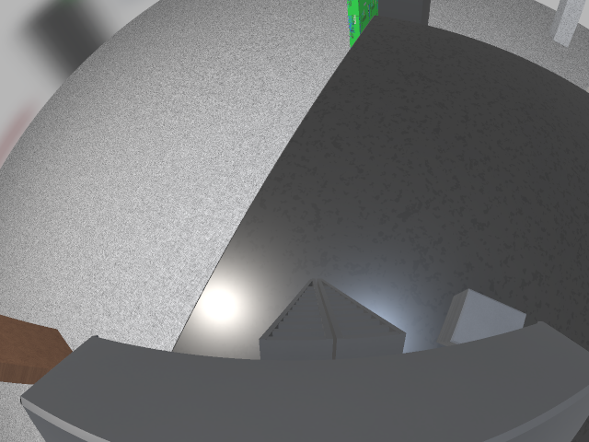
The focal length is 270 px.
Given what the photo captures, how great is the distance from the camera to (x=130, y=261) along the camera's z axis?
3.510ft

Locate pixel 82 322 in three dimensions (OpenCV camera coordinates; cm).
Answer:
(-102.0, 48.9, 98.1)

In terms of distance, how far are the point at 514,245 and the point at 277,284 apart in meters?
0.186

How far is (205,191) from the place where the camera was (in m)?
1.148

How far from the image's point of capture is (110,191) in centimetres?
128.7

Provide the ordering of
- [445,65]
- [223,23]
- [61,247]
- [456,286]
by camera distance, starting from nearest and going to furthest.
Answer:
[456,286], [445,65], [61,247], [223,23]

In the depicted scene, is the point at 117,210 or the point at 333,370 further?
the point at 117,210

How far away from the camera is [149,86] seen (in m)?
1.707

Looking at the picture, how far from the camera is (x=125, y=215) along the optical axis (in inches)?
46.88

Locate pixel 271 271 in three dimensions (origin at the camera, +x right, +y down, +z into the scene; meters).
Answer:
(-0.017, 0.036, 0.193)

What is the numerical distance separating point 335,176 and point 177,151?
1.299 m

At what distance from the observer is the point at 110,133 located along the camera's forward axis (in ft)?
5.066

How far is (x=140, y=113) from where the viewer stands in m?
1.556

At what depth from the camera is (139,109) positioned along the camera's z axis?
158.7cm

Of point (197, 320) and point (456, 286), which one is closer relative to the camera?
point (456, 286)

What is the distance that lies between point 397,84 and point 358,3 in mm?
1214

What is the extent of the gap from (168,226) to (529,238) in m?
1.198
